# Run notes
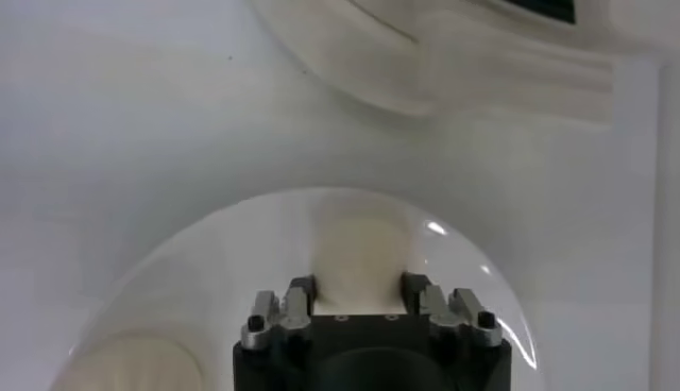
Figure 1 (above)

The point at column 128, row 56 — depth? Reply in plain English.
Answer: Seen from the camera, the point at column 128, row 56 lies at a depth of 22.4 cm.
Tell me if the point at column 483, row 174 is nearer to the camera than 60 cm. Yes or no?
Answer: Yes.
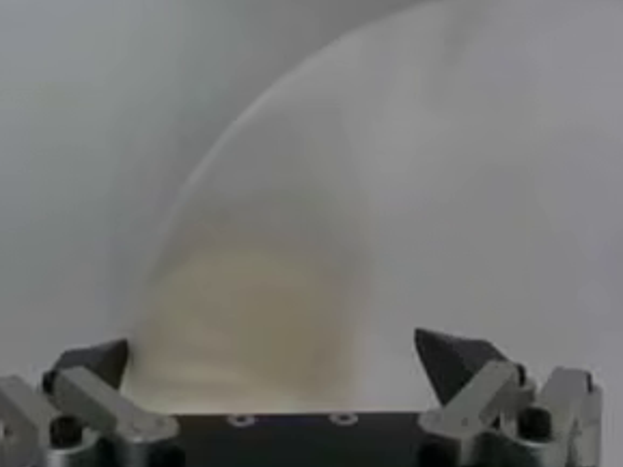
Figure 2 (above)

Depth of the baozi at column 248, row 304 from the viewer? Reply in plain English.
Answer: From the lens, the baozi at column 248, row 304 is about 25.5 cm away.
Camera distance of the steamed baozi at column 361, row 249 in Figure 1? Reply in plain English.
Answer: The camera sees the steamed baozi at column 361, row 249 in Figure 1 at a depth of 23.6 cm.
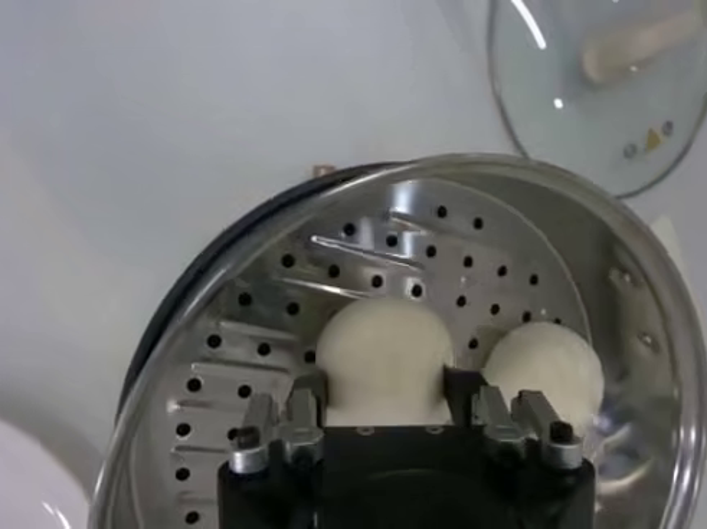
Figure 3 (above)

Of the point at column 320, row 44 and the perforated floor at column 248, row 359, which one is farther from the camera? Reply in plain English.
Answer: When the perforated floor at column 248, row 359 and the point at column 320, row 44 are compared by camera distance, the farther is the point at column 320, row 44.
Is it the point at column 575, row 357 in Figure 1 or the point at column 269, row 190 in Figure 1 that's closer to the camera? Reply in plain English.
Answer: Between the point at column 575, row 357 in Figure 1 and the point at column 269, row 190 in Figure 1, the one closer to the camera is the point at column 269, row 190 in Figure 1.
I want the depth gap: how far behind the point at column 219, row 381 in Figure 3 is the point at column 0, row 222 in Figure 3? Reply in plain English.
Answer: Relative to the point at column 219, row 381 in Figure 3, the point at column 0, row 222 in Figure 3 is further back by 9.0 cm.
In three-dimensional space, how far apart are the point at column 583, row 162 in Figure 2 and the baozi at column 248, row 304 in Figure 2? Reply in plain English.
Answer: The real-world distance between the point at column 583, row 162 in Figure 2 and the baozi at column 248, row 304 in Figure 2 is approximately 13.7 cm.
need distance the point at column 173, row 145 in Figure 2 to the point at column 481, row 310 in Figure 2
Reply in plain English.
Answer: The straight-line distance between the point at column 173, row 145 in Figure 2 and the point at column 481, row 310 in Figure 2 is 13.3 cm.
